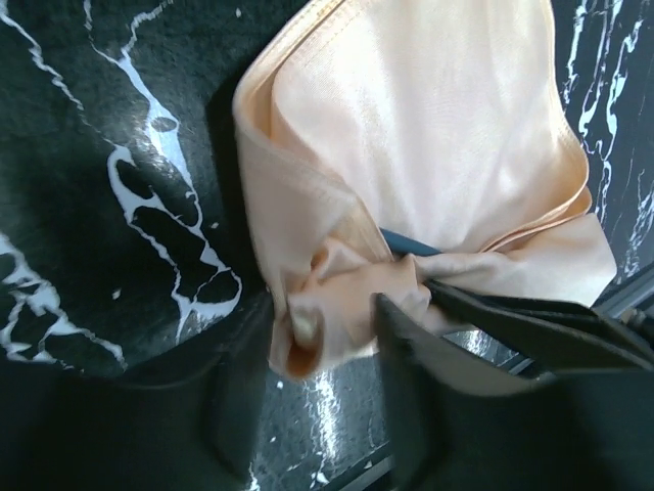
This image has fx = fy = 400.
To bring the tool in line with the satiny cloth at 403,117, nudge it right.
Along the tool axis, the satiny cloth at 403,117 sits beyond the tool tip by 8.0 cm.
